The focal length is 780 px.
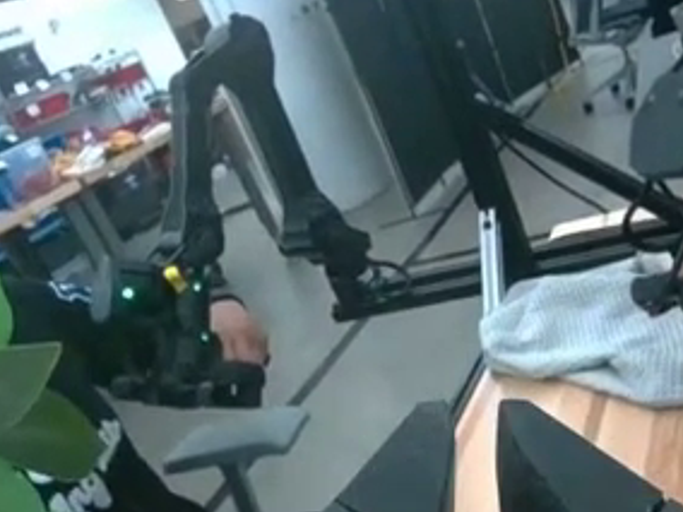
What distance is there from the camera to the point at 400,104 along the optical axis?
3857 mm

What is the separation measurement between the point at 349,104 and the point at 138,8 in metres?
1.48

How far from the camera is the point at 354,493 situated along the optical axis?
7.4 cm

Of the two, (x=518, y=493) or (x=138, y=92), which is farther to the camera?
(x=138, y=92)

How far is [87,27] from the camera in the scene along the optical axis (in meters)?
4.87

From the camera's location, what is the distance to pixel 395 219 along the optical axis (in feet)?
14.40

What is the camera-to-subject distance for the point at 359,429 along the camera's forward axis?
261.2cm

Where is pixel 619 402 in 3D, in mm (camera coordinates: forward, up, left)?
(645, -125, -237)

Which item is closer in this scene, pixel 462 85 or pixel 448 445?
pixel 448 445

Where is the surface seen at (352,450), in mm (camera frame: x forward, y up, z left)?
(2520, -634, -39)

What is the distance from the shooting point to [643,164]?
1.851 feet

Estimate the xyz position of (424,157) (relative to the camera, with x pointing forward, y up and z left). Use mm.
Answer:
(4096, 510, -440)

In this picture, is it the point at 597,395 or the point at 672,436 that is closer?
the point at 672,436

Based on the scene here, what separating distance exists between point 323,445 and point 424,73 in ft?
6.36

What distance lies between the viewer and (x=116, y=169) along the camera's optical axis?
359.5 centimetres

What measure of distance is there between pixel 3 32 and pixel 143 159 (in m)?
1.53

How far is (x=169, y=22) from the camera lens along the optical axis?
508.2 centimetres

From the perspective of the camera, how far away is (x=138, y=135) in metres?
3.82

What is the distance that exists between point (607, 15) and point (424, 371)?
9.976 feet

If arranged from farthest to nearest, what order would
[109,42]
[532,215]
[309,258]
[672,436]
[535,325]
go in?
[109,42], [309,258], [532,215], [535,325], [672,436]

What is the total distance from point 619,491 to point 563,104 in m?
5.16

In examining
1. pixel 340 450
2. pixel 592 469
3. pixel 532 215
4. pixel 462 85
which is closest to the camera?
pixel 592 469

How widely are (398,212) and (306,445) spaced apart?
2084 mm
